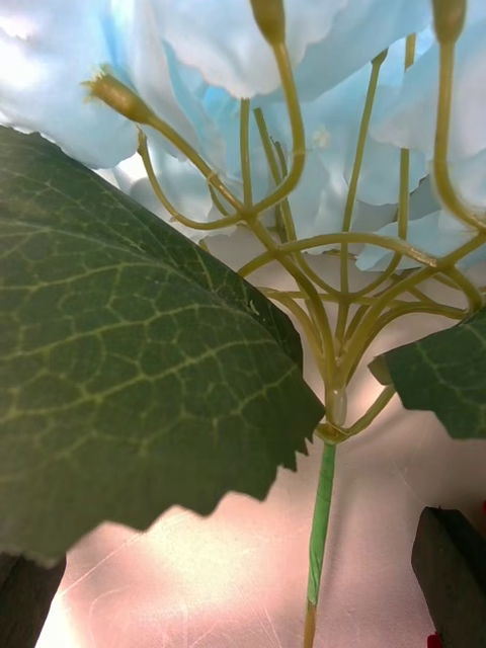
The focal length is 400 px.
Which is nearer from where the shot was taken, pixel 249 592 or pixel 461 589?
pixel 461 589

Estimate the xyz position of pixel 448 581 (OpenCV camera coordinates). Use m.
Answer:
(0.045, 0.056, 0.085)

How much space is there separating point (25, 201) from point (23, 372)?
0.036 metres

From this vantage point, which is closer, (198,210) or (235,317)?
(235,317)

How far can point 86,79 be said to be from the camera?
5.9cm

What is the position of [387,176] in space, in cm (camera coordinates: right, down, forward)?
(3.4, -3.4, 9.1)

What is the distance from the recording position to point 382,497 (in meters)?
0.109

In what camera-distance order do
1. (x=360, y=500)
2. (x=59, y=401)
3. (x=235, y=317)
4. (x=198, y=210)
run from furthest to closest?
(x=360, y=500), (x=198, y=210), (x=235, y=317), (x=59, y=401)

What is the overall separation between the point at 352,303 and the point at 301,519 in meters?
0.061

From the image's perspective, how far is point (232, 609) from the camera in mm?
107

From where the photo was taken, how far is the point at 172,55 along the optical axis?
52 mm

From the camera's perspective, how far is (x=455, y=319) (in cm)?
10.8

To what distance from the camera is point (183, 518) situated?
10.9 cm

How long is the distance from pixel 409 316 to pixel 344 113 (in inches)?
2.25

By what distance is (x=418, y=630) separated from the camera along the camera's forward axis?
0.346 ft

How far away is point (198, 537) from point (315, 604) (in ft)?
0.119

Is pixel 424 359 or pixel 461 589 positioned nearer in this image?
pixel 424 359

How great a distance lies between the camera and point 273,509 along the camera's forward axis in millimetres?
109

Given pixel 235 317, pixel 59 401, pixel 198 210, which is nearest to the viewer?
pixel 59 401

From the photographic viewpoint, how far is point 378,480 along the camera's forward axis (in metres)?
0.109

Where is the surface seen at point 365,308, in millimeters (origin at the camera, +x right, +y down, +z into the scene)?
(30, -4, 96)

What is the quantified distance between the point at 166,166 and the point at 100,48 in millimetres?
28

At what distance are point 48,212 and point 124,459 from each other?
0.044 meters
